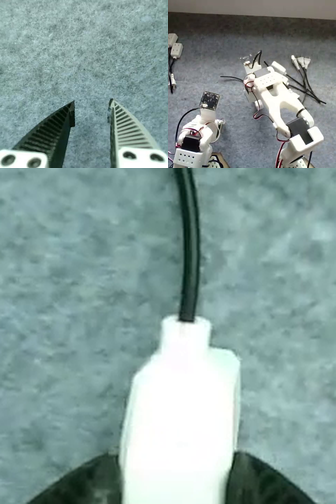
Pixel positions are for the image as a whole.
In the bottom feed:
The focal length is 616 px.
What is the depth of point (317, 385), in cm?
13.7
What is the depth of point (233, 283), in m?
0.129
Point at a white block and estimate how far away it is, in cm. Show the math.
Location: (174, 429)
Endpoints: (119, 456), (228, 470)
Size in pixels = sqrt((228 - 119)**2 + (470 - 456)**2) = 110 px
Actual size ~ 2.2 cm
Depth = focal length * actual size / size in pixels = 616 * 2.2 / 110 = 12.3 cm
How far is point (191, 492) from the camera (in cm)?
11.9
